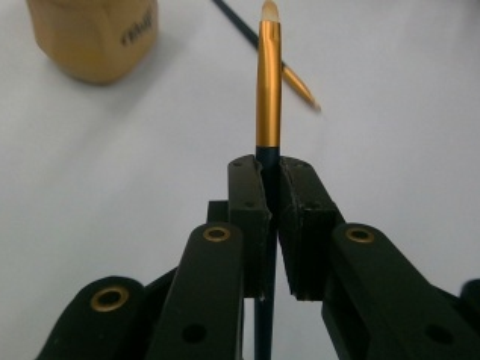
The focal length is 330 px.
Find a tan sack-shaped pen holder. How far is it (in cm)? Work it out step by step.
Location: (94, 34)
Endpoints: (37, 41), (153, 41)
Size in the image = 153 - 37 = 116 px
True size ≈ 7.3 cm
Distance from the camera = focal length · true size / size in the image = 330 · 7.3 / 116 = 20.8 cm
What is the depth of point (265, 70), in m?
0.10
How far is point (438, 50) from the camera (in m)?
0.28
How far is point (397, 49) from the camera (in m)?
0.28
